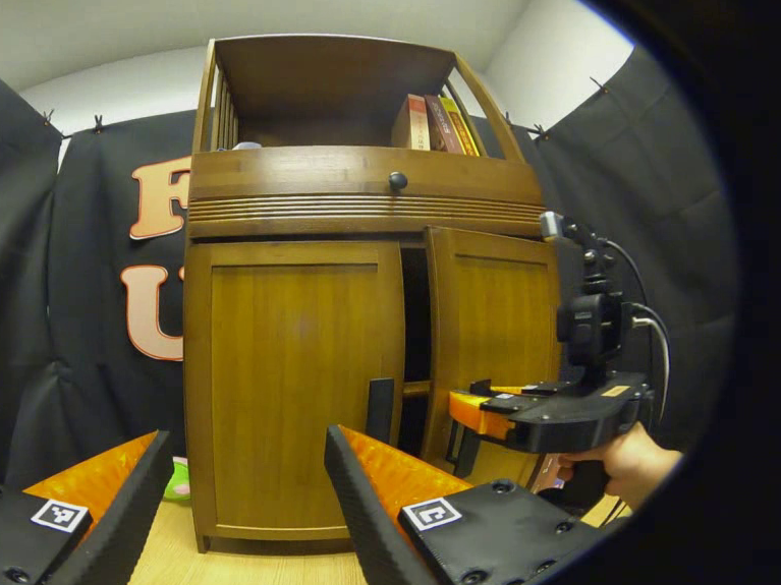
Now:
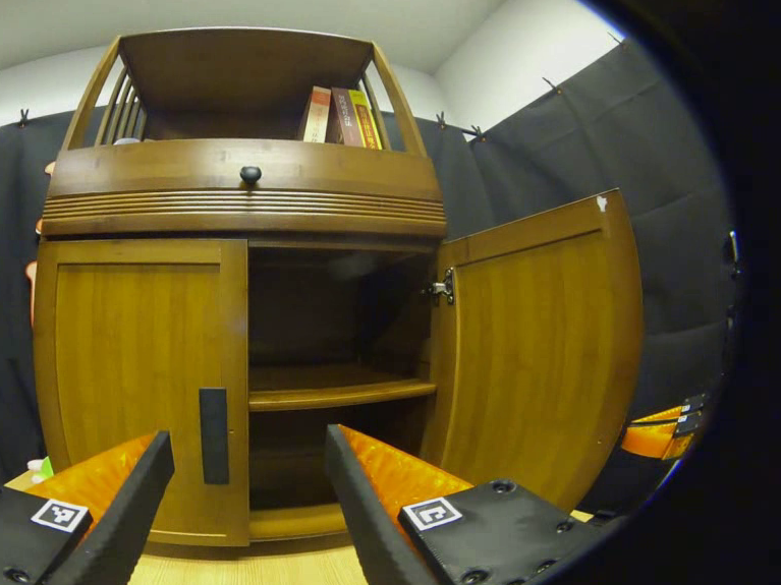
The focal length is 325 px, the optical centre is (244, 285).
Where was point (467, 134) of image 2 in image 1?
[532, 133]
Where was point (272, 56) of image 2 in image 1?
[363, 63]
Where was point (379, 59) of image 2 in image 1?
[463, 67]
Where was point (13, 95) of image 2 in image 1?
[82, 100]
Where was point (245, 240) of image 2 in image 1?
[396, 242]
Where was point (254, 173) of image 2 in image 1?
[400, 179]
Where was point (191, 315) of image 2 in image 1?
[354, 313]
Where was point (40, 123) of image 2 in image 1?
[116, 129]
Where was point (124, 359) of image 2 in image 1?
[287, 358]
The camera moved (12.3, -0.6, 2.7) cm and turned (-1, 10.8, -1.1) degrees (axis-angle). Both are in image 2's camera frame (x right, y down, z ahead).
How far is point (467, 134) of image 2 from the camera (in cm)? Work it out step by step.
Match in image 1: (532, 133)
Lens distortion: too large to triangulate
Depth ≈ 102.1 cm
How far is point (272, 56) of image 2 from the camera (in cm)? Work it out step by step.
Match in image 1: (363, 63)
Lens distortion: too large to triangulate
Depth ≈ 58.0 cm
